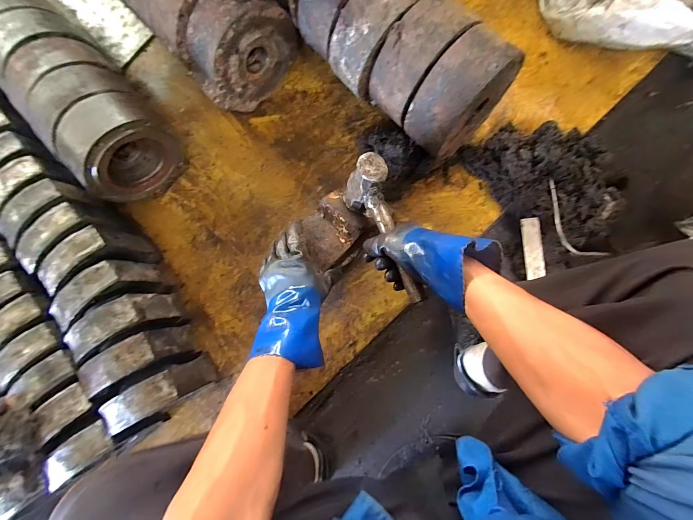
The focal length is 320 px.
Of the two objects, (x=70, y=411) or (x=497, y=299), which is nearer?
(x=497, y=299)

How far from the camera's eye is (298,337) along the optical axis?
1.456ft

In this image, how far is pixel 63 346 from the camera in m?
0.657

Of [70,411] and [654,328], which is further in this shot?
[70,411]

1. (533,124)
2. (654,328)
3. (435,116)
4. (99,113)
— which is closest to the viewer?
(654,328)

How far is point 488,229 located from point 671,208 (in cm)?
38.8

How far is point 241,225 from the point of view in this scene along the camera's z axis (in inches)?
31.10

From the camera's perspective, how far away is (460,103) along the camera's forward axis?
534 mm

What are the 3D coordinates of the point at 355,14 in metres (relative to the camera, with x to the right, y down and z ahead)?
(0.016, -0.433, 0.573)

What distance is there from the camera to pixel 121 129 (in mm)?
635

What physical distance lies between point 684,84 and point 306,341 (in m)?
0.928

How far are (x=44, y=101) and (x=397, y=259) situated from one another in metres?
0.740

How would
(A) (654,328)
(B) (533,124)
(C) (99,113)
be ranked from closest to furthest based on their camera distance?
(A) (654,328)
(C) (99,113)
(B) (533,124)

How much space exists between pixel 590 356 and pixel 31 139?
3.484ft

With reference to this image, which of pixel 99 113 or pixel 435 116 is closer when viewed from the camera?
pixel 435 116

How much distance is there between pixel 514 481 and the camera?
343mm

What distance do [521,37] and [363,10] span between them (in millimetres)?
424

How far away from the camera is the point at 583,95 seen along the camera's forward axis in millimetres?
711

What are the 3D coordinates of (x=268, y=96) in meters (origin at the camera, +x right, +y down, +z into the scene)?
(-0.194, -0.408, 0.809)

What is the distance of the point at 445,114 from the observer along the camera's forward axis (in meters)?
0.550

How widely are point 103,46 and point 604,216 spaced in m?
1.300

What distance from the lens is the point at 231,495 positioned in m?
0.299

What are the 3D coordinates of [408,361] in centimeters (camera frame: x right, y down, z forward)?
(13.9, 22.6, 72.1)
